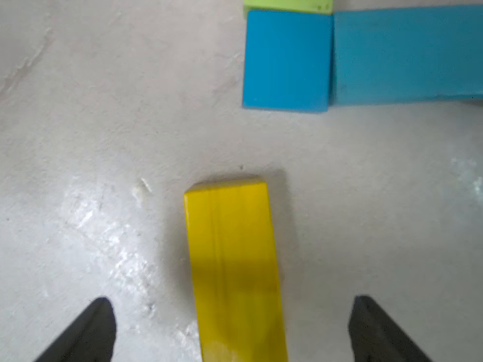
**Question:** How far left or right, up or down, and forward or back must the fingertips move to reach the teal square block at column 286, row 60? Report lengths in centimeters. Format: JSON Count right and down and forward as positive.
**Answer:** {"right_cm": 2, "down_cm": -6, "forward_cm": 5}

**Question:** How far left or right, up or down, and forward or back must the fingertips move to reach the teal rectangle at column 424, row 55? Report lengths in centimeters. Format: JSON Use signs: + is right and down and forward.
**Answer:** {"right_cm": 6, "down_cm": -6, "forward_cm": 5}

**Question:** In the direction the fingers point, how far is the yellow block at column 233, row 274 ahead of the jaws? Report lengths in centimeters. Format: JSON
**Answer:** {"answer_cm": 2}

